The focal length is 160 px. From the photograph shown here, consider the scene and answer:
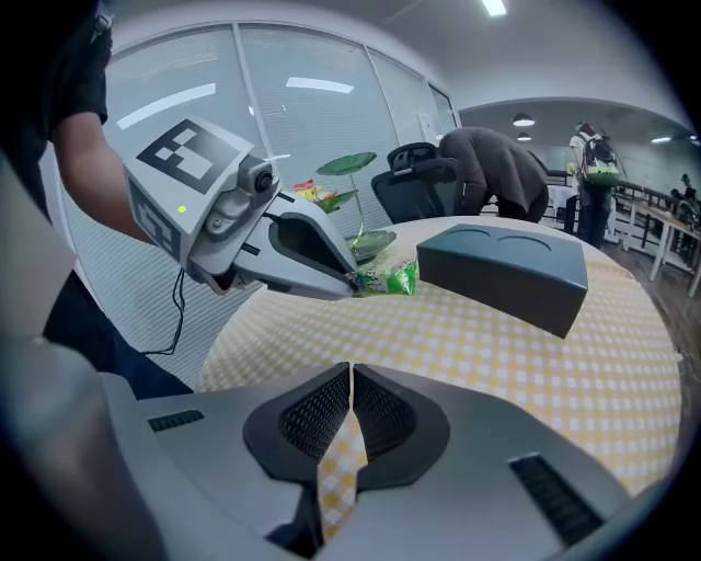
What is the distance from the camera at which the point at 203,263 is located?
3.37 inches

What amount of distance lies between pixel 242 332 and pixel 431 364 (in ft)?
1.179

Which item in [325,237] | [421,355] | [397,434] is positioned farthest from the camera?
[421,355]

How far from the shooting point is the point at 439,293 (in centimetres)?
25.1

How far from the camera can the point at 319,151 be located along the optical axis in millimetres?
802

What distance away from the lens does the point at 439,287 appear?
263 millimetres

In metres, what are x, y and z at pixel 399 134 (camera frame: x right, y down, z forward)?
(0.410, -1.323, 1.140)

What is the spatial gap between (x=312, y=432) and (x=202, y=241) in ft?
0.432

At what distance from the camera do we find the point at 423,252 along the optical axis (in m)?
0.266

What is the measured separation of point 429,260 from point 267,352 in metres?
0.308

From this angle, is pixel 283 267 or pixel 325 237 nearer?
pixel 283 267

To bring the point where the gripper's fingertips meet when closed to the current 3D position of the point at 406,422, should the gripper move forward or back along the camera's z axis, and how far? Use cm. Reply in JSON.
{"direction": "back", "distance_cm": 5.5}

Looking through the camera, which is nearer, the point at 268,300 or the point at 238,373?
the point at 238,373

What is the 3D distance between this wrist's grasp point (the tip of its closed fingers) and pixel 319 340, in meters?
0.142

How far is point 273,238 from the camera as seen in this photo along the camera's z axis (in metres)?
0.121

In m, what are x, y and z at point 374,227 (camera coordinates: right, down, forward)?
(0.156, -0.415, 1.180)

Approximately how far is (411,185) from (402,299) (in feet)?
2.481

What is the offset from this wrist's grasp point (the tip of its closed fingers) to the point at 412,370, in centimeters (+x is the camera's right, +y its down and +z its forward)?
(7.0, 3.9, 5.1)

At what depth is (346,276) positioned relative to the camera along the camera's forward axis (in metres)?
0.145

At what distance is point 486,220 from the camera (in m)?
0.488

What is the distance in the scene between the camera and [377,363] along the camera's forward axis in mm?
178

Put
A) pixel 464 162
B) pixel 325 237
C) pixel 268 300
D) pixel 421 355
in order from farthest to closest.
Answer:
pixel 464 162 > pixel 268 300 > pixel 421 355 > pixel 325 237

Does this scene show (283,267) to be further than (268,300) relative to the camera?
No

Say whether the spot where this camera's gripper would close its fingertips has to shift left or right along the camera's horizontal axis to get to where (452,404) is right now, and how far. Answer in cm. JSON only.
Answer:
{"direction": "right", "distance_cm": 4.6}

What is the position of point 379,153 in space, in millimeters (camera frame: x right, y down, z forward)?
(202, -988, 1063)

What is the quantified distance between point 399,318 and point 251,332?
0.292 m

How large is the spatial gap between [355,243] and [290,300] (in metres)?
0.238
